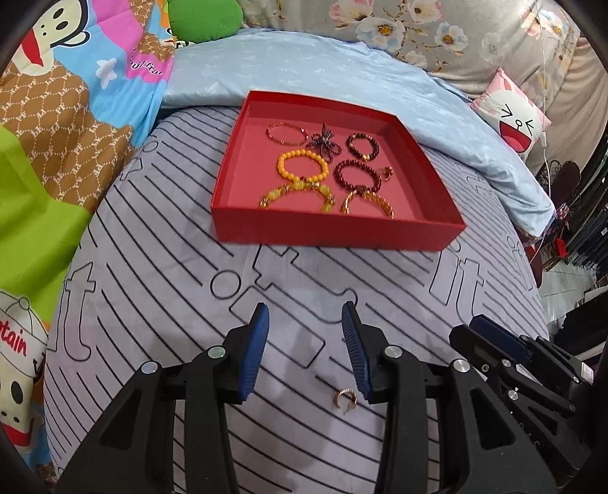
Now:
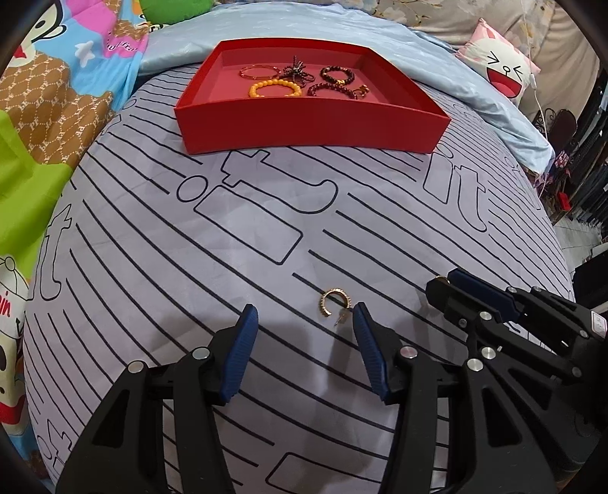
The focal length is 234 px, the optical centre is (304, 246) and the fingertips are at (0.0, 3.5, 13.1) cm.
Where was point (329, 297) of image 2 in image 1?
[343, 395]
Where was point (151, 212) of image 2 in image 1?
[186, 303]
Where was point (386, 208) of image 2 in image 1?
[396, 316]
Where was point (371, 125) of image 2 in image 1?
[394, 235]
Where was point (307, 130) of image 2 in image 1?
[336, 238]
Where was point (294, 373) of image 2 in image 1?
[310, 445]
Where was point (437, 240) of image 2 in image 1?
[433, 342]
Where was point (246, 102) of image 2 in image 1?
[281, 213]
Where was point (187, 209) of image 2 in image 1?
[222, 308]
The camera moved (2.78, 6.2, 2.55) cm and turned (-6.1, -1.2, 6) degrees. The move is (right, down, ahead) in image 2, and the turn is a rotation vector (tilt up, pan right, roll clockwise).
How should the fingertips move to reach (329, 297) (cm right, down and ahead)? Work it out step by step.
Same point in image 1: (343, 395)
Lens distortion: too large to triangulate
Estimated depth ~ 13.6 cm
Right of the camera = (x - centre x) * depth / focal length = (329 - 304) * 13.6 / 234 = 1.5 cm
Down from the camera = (y - centre y) * depth / focal length = (297 - 246) * 13.6 / 234 = 3.0 cm
From the fingertips = (right, down, depth) - fingertips = (1.5, 3.0, 13.6) - (0.0, 3.5, 13.1) = (1.5, -0.5, 0.5) cm
Is that point where the fingertips would close? maybe
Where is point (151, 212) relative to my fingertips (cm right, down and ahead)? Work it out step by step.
Same point in image 1: (186, 303)
Lens distortion: too large to triangulate
Estimated depth ~ 14.6 cm
Right of the camera ~ -11.3 cm
Down from the camera ~ -2.6 cm
From the fingertips = (right, down, depth) - fingertips = (-11.3, -2.6, 14.6) - (0.0, 3.5, 13.1) = (-11.3, -6.1, 1.5) cm
Is that point where the fingertips would close? no
